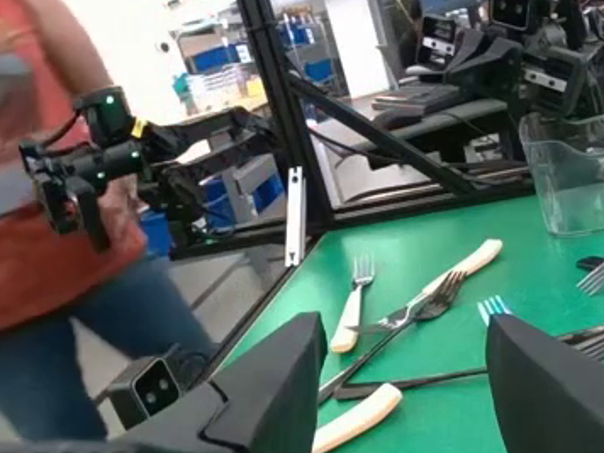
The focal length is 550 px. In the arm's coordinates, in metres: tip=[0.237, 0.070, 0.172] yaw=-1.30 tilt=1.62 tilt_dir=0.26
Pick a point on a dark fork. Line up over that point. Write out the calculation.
Dark fork: pixel (436, 306)
Going straight down, the gripper lands: below the picture
Error right in the picture ~ 0.024 m
Error up in the picture ~ 0.356 m
Picture right, in the arm's axes = (cos(yaw), sin(yaw)) = (cos(-1.30), sin(-1.30)) = (0.267, -0.964)
Picture up, in the arm's axes = (-sin(yaw), cos(yaw)) = (0.964, 0.267)
Move = error right * picture right + error up * picture up = 0.024 * (0.267, -0.964) + 0.356 * (0.964, 0.267) = (0.350, 0.072) m
New position = tip + move = (0.237, 0.070) + (0.350, 0.072) = (0.587, 0.142) m
Distance to move = sqrt(0.350**2 + 0.072**2) = 0.357 m
Lined up before the move (within 0.02 m)? 0.357 >= 0.02, so no
